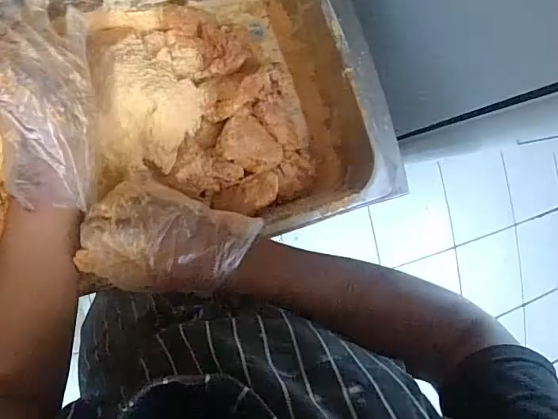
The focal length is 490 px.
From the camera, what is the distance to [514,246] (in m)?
1.758

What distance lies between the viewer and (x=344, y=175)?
1.952 ft

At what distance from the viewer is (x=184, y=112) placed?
0.510 metres

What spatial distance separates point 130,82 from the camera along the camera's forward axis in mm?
477

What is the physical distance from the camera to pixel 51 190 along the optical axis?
34.4 cm

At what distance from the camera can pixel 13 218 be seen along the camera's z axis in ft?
1.126

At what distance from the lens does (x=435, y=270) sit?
1.680 meters

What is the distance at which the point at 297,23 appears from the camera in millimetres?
589

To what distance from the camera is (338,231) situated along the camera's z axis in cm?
158.3
